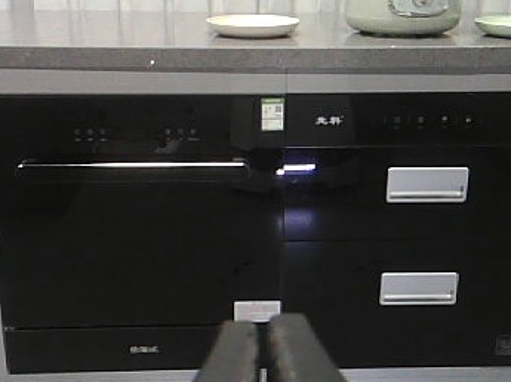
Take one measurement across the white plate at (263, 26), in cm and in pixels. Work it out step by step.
Actual size ≈ 17.8 cm
Edges: (209, 26), (296, 26)
Apparent size = 296 − 209 = 87 px
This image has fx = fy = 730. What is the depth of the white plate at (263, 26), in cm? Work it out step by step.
Depth = focal length × actual size ÷ apparent size = 730 × 17.8 ÷ 87 = 149.4 cm
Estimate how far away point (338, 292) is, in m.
1.57
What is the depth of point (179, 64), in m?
1.38
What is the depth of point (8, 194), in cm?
145.1
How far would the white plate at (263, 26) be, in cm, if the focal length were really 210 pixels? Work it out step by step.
Depth = focal length × actual size ÷ apparent size = 210 × 17.8 ÷ 87 = 43.0 cm
